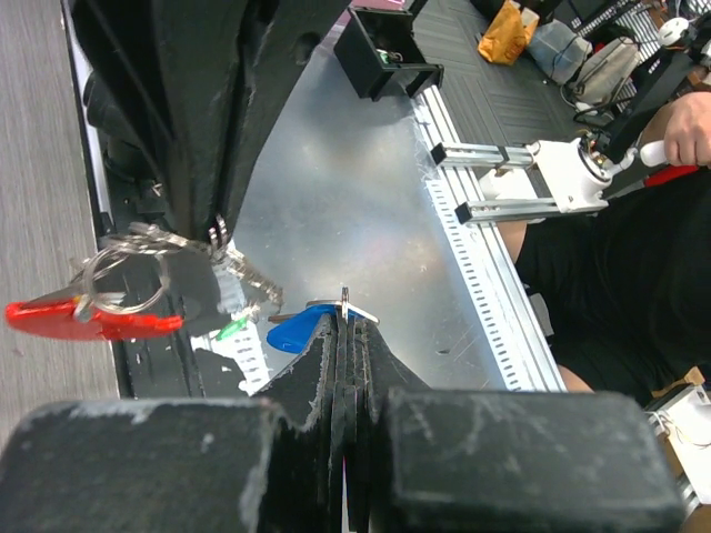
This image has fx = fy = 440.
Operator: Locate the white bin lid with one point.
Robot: not found
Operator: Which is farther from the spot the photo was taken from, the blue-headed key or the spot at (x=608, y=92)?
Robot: the spot at (x=608, y=92)
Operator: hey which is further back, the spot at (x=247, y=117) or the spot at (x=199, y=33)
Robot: the spot at (x=247, y=117)
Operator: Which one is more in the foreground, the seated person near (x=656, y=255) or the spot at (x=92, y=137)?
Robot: the spot at (x=92, y=137)
